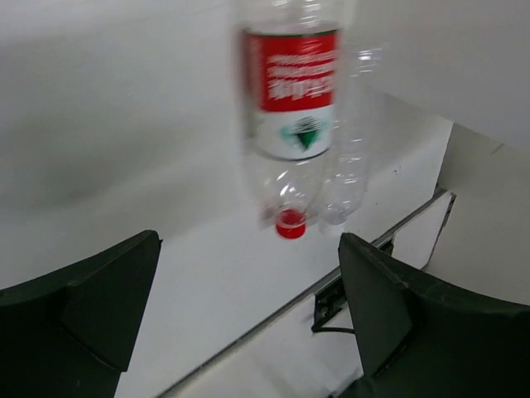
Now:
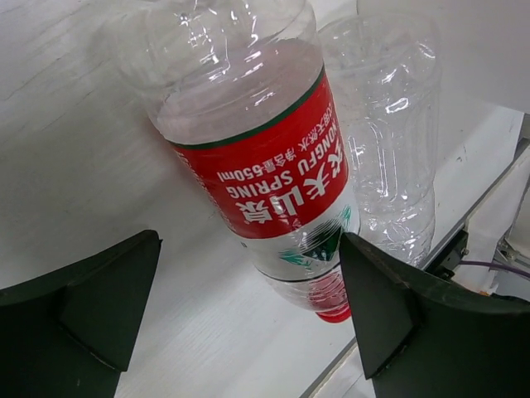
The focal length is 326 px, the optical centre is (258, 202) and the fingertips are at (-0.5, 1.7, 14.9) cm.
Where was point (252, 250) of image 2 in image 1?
[261, 125]
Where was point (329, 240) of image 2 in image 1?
[308, 133]
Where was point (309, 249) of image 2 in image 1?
[295, 132]
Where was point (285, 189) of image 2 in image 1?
[300, 79]
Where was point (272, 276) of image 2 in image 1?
[265, 151]
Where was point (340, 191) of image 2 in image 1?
[325, 105]
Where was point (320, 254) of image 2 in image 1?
[300, 141]
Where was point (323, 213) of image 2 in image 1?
[312, 109]
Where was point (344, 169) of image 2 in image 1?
[331, 95]
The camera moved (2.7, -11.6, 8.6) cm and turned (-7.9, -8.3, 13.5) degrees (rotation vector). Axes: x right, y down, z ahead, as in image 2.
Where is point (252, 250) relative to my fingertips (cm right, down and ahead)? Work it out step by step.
In image 1: (261, 125)
Lens distortion: small
With the camera's turn undone = (261, 125) rotated by (7.9, 8.3, -13.5) degrees = (285, 71)
Disparity in y = 71 - 250 = -179 px
Pixels from centre = 71 - 202 = -131 px
Depth = (focal length · move down - pixels from centre · move ahead) / disparity = (326 · (-11.6) - (-131) · 8.6) / (-179) = (-3781.6 - (-1126.6)) / (-179) = -2655 / (-179) = 14.8 cm
Right of the camera = (x - centre x) · depth / focal length = (252 - 258) · 14.8 / 326 = -0.3 cm
Down from the camera = (y - centre y) · depth / focal length = (250 - 202) · 14.8 / 326 = 2.2 cm
From the fingertips = (right, down, depth) - fingertips = (-0.3, 2.2, 14.8) - (-0.5, 1.7, 14.9) = (0.2, 0.5, -0.1) cm
Is that point where the fingertips would close? yes
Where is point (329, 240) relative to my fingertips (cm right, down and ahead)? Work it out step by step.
In image 1: (308, 133)
Lens distortion: small
With the camera's turn undone = (308, 133) rotated by (7.9, 8.3, -13.5) degrees = (336, 65)
Disparity in y = 65 - 240 = -175 px
Pixels from centre = 65 - 202 = -137 px
Depth = (focal length · move down - pixels from centre · move ahead) / disparity = (326 · (-11.6) - (-137) · 8.6) / (-175) = (-3781.6 - (-1178.2)) / (-175) = -2603.4 / (-175) = 14.9 cm
Right of the camera = (x - centre x) · depth / focal length = (329 - 258) · 14.9 / 326 = 3.2 cm
Down from the camera = (y - centre y) · depth / focal length = (240 - 202) · 14.9 / 326 = 1.7 cm
From the fingertips = (right, down, depth) - fingertips = (3.2, 1.7, 14.9) - (-0.5, 1.7, 14.9) = (3.7, 0.0, 0.0) cm
Is that point where the fingertips would close? maybe
